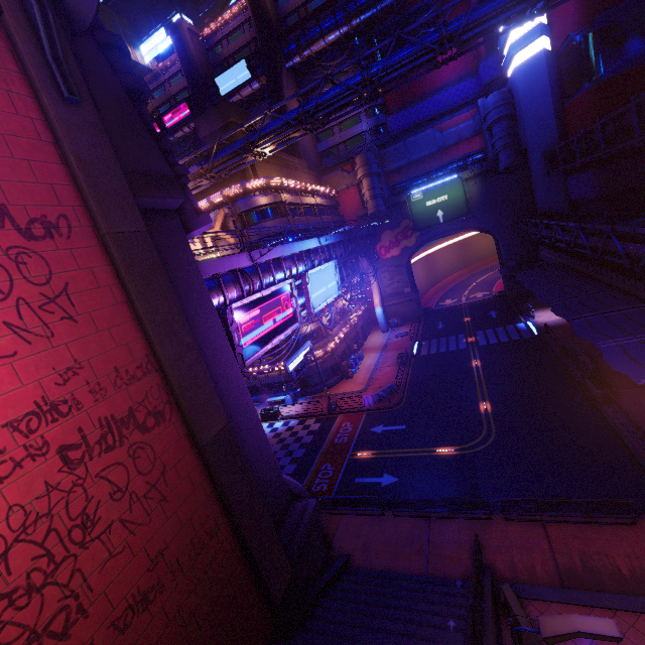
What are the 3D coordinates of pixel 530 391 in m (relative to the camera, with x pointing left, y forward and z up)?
(-15.76, 24.42, -5.23)

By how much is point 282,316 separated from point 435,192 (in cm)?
3554

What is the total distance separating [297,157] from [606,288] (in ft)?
129

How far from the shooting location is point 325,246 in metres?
28.4

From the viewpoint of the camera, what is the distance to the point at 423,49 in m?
20.1

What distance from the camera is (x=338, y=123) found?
55344 mm

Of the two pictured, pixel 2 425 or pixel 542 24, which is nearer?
pixel 2 425

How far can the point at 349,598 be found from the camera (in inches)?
510

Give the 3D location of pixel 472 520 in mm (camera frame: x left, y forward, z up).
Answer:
(-7334, 15805, -9705)

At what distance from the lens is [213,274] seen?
49.2ft

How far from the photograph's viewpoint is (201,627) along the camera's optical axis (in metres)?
8.40

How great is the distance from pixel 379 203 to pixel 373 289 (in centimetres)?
1274

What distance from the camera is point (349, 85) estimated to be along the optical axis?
21.8m

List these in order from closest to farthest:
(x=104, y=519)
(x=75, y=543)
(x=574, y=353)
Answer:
(x=75, y=543) < (x=104, y=519) < (x=574, y=353)

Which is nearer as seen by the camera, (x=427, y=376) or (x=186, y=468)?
(x=186, y=468)

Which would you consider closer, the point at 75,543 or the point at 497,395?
the point at 75,543

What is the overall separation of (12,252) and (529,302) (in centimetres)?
4870

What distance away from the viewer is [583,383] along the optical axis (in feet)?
75.6

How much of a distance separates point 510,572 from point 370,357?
29.2 metres

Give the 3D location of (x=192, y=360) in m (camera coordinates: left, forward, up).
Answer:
(3.86, 9.61, -1.13)

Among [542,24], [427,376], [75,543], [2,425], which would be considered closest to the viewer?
[2,425]

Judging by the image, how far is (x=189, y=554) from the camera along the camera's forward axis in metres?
8.55

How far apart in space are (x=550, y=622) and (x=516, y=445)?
15014 mm
